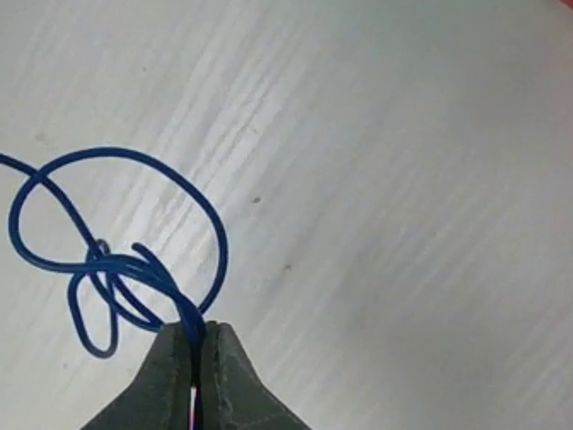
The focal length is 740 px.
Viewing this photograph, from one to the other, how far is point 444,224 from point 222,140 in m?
0.064

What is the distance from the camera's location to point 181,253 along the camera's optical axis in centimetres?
21.3

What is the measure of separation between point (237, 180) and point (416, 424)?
8.3 cm

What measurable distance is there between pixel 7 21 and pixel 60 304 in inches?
3.48

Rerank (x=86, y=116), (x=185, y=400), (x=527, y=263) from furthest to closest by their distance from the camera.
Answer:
(x=86, y=116) → (x=527, y=263) → (x=185, y=400)

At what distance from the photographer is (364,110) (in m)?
0.201

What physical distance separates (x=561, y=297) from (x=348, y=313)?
5.4cm

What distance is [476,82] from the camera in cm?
19.5

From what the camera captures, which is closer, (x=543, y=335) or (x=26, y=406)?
(x=543, y=335)

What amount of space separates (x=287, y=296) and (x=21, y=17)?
0.116m

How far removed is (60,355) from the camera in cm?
22.3

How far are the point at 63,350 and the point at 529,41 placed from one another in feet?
0.517

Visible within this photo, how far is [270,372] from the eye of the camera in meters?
0.210

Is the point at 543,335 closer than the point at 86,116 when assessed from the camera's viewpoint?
Yes

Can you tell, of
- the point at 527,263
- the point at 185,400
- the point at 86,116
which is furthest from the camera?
the point at 86,116

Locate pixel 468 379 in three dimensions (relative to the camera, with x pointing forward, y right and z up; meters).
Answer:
(0.199, 0.047, -0.044)

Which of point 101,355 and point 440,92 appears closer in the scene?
point 440,92

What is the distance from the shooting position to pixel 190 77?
21.0cm

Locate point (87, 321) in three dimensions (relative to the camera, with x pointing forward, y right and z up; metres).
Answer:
(0.220, -0.061, -0.033)

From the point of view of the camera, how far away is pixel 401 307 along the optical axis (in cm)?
20.2

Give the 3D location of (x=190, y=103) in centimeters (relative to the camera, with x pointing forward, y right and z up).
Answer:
(21.0, -2.8, 3.2)

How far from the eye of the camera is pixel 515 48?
193 mm

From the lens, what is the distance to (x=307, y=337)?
207 mm
